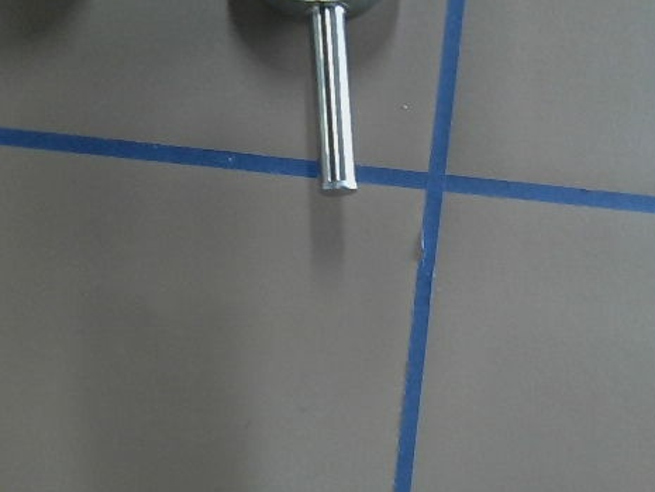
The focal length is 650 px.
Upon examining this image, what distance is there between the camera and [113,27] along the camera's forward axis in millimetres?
375

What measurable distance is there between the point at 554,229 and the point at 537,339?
65 mm

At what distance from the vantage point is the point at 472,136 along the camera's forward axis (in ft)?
1.24

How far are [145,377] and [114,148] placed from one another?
130 millimetres

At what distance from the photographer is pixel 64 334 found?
369 mm

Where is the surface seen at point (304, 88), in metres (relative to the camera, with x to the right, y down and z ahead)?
(-0.013, -0.090, 0.376)

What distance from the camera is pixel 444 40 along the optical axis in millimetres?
379

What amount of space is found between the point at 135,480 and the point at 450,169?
0.25 m

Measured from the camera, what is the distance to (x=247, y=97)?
1.232 feet

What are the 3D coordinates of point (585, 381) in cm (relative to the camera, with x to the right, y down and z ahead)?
(15.1, 7.9, 37.4)

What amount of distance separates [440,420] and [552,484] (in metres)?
0.08

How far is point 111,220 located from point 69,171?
36mm

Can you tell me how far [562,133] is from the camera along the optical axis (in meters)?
0.38

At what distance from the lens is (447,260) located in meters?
0.38

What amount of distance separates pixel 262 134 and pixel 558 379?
8.75 inches

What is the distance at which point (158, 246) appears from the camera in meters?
0.37

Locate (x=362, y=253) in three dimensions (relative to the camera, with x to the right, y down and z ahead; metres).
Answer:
(0.020, 0.004, 0.374)

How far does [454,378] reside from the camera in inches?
14.68
